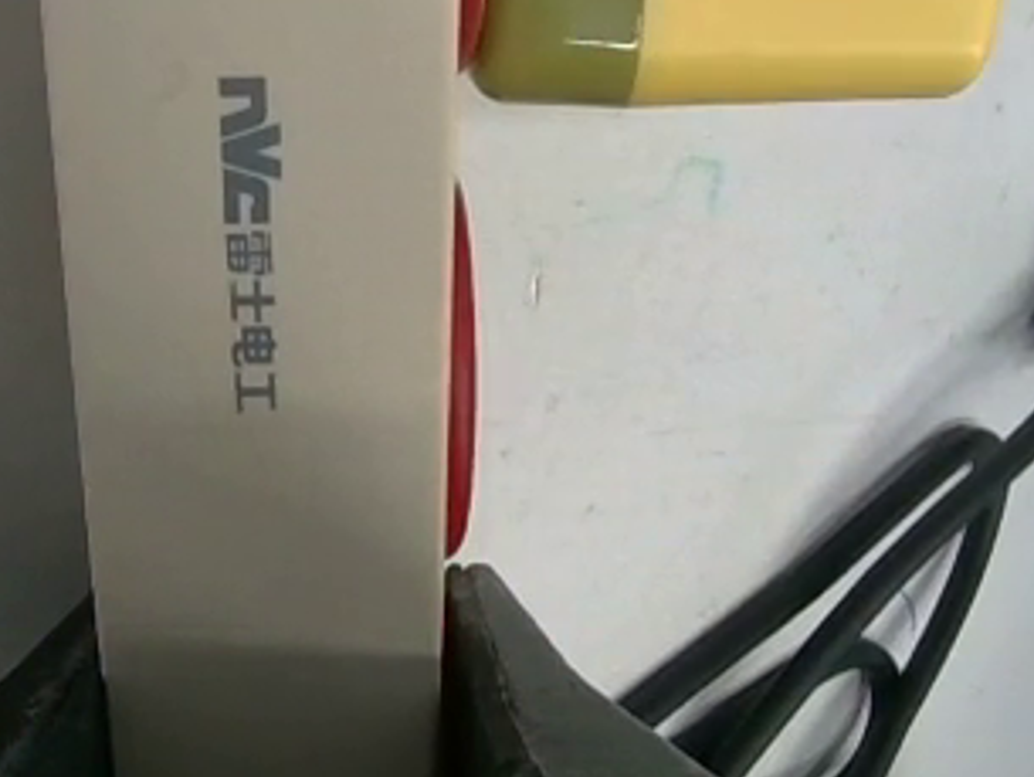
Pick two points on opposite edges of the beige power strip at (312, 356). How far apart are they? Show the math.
True span: about 2.7 cm
Edges: (72, 356), (445, 356)
Span in pixels = 445 - 72 = 373 px
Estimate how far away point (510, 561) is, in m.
0.199
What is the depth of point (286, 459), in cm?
10.1
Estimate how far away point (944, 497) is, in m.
0.272
